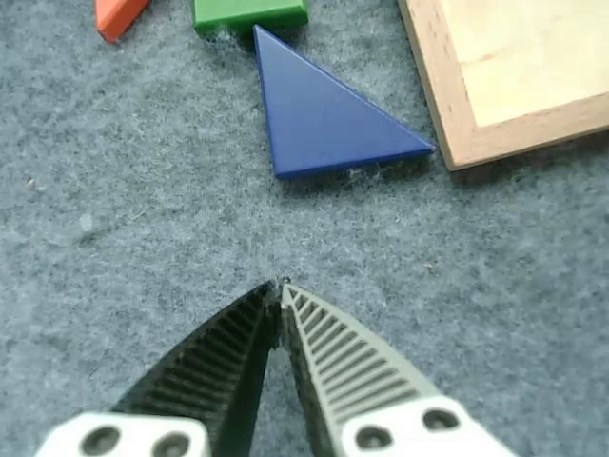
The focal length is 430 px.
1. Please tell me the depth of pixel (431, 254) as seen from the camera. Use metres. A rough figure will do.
0.13
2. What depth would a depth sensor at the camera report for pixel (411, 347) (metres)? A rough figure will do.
0.13
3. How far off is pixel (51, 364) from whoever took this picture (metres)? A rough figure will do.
0.14
